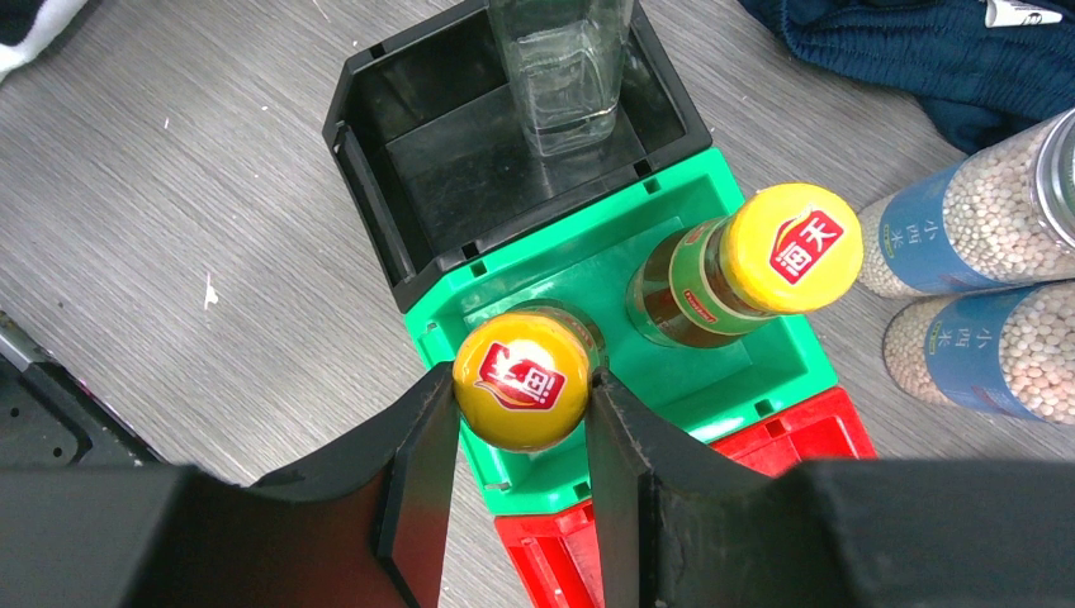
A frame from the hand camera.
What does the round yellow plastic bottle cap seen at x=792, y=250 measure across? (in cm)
3.3 cm

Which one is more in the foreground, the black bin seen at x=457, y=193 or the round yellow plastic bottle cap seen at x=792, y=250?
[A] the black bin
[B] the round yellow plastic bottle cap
[B]

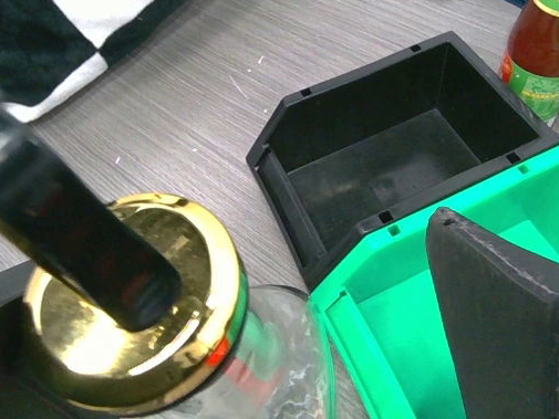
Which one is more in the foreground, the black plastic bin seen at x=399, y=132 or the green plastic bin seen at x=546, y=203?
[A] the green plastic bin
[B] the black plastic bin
[A]

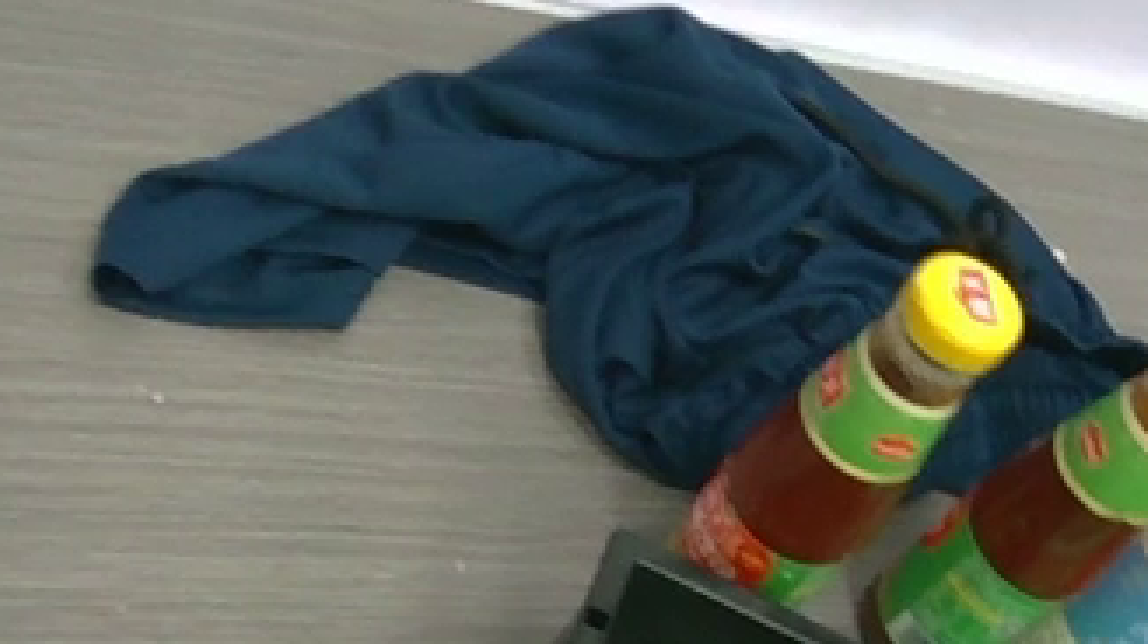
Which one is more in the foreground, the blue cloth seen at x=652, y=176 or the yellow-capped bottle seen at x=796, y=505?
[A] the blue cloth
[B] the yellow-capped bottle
[B]

